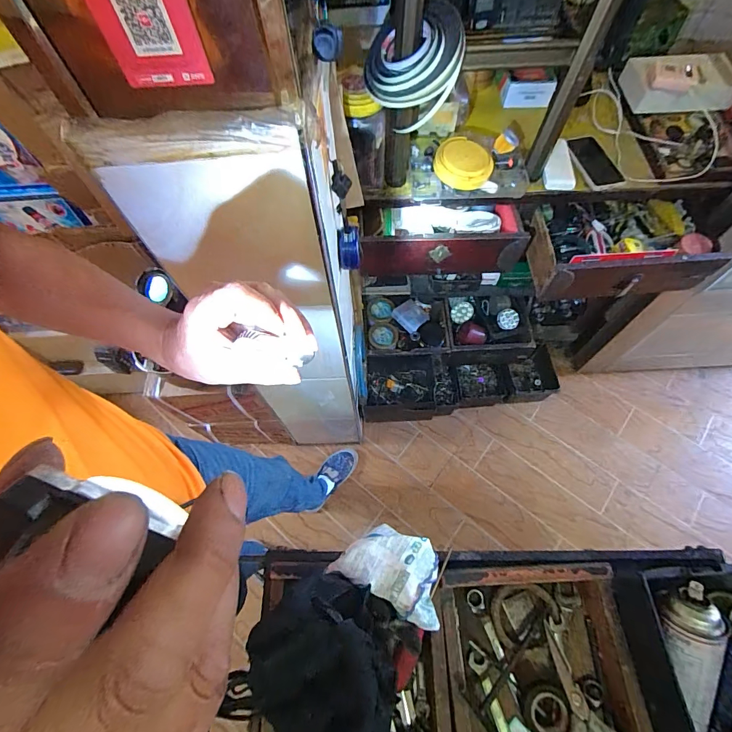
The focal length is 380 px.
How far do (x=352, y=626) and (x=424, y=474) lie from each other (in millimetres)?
1018

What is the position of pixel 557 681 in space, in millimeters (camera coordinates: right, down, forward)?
(248, 407, 490)

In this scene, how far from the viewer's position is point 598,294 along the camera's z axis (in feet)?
3.027

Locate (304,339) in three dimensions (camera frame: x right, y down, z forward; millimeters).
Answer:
(-49, -21, 303)

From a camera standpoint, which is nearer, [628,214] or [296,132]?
[296,132]

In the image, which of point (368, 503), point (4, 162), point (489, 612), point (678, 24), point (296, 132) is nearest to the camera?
point (296, 132)

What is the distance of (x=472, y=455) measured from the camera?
1433 mm

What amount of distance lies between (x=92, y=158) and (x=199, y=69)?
15.5cm

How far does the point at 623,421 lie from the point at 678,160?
0.957 m

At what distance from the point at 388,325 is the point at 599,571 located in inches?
37.40

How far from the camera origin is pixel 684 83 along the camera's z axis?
82.4cm

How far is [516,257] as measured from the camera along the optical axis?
2.948ft

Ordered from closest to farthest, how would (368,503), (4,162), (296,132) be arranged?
(296,132), (4,162), (368,503)

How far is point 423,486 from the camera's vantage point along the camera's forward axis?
4.518 feet

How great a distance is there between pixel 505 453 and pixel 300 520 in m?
0.794

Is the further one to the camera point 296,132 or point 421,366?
point 421,366

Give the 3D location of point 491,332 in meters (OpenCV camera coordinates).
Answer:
(0.446, -0.119, 1.350)

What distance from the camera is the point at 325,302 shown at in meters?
0.656

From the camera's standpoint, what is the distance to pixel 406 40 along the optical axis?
63.4cm

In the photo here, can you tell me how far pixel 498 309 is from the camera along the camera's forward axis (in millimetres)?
1399

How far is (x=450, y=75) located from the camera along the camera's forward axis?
607mm

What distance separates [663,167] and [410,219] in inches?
21.81

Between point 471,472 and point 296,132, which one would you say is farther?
point 471,472
